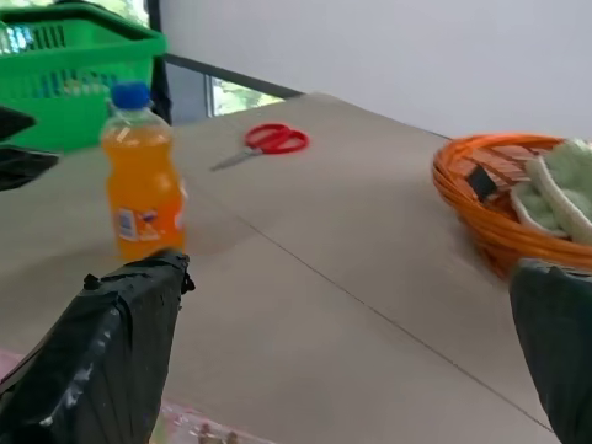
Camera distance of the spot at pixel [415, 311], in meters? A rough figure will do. About 0.37m from the camera.
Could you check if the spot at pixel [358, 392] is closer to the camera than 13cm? no
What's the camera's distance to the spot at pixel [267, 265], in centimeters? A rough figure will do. About 42cm from the camera.
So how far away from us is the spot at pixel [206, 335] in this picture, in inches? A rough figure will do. Its depth is about 13in.
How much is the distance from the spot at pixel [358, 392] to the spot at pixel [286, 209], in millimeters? It comes to 234mm.
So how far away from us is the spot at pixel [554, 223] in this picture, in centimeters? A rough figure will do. Maybe 42cm.
